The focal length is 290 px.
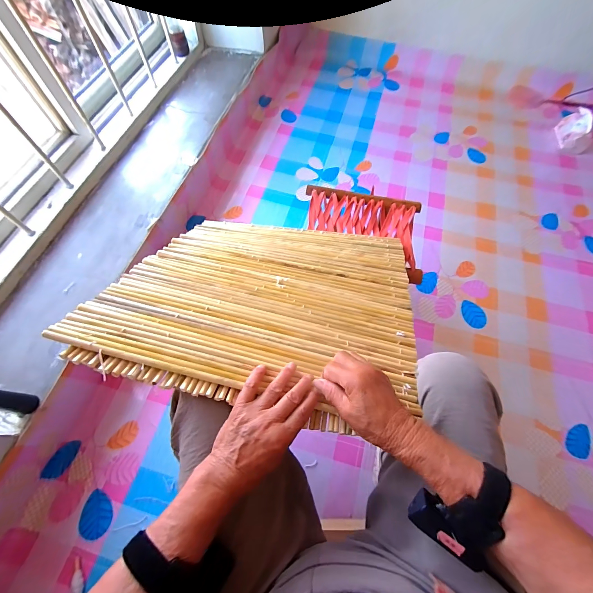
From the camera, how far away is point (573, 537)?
22.5 centimetres

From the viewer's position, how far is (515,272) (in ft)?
2.970

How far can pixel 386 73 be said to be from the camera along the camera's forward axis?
1269mm

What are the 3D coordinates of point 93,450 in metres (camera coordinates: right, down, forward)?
(-0.491, 0.372, 0.690)

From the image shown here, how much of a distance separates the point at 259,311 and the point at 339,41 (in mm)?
1390

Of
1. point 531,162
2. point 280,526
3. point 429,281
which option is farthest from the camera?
point 531,162

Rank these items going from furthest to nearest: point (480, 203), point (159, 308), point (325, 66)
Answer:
point (325, 66) → point (480, 203) → point (159, 308)

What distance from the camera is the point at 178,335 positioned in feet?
1.232

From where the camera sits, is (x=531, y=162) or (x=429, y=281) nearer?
(x=429, y=281)

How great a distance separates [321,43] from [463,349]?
136.1 centimetres

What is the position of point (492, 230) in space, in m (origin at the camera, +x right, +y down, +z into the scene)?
(0.656, -0.220, 0.958)

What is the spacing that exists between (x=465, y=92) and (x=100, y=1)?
6.807ft

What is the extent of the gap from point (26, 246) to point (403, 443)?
895 mm

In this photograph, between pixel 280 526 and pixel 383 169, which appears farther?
pixel 383 169

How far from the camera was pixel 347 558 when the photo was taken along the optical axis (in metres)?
0.325

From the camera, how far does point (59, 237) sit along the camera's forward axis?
730mm

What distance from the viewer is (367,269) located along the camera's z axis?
0.563 meters

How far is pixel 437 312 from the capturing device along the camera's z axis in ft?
2.807

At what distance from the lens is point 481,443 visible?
1.078 feet

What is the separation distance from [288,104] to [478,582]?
143.5cm

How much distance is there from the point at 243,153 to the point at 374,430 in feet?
3.541

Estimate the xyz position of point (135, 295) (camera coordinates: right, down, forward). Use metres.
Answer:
(-0.234, -0.002, 0.415)

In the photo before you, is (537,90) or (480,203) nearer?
(480,203)
